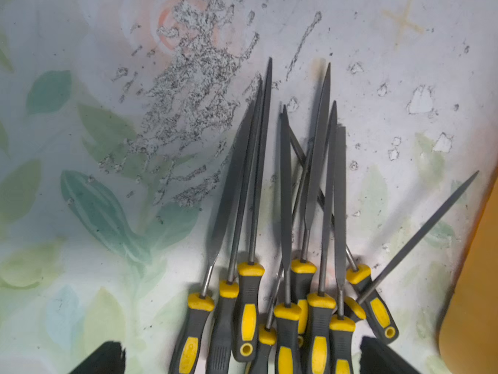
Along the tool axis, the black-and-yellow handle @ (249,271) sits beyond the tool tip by 5.6 cm.
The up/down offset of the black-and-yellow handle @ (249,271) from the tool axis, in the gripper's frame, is 2.1 cm down.
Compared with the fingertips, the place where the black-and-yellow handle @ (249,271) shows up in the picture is higher.
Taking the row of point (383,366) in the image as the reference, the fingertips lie above it.
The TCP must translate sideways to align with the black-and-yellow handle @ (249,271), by 0.5 cm right.
